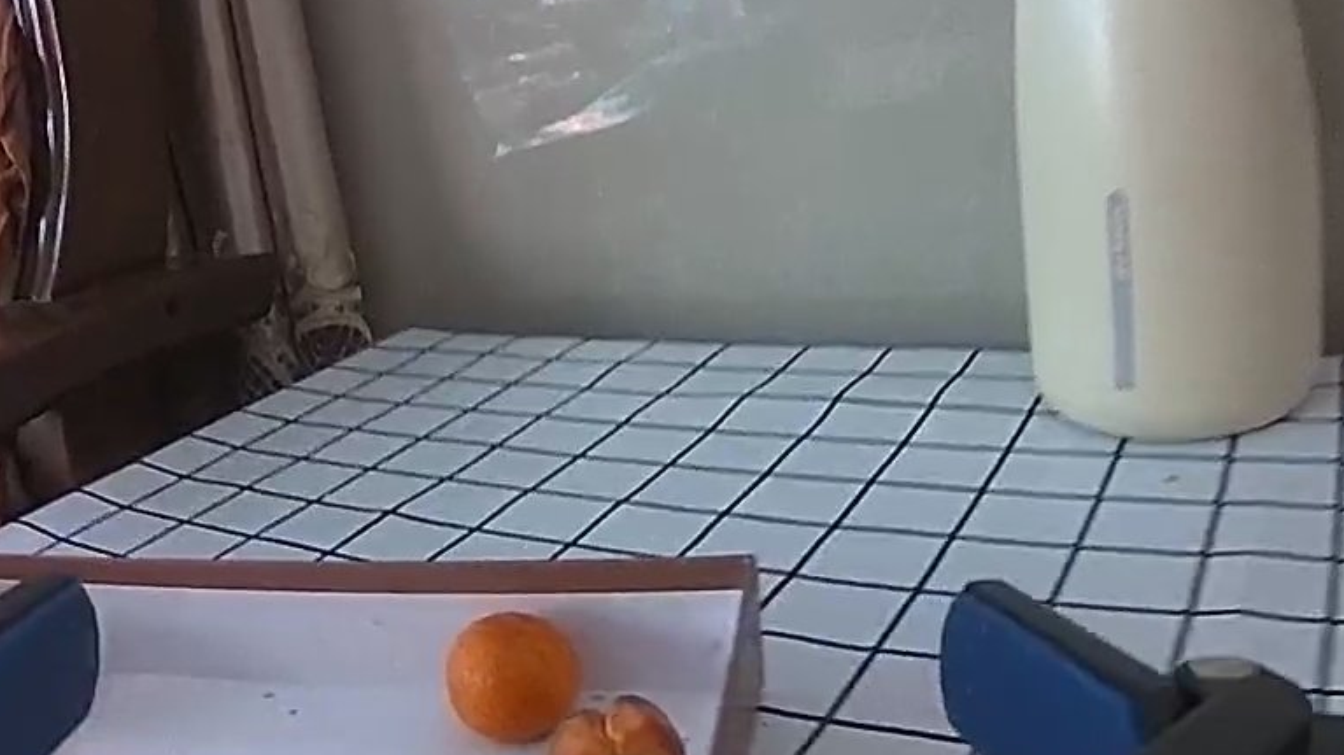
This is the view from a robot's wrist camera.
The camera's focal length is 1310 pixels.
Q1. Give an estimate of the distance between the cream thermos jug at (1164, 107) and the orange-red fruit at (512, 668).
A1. 12.7 inches

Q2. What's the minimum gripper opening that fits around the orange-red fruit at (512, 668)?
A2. 1.5 inches

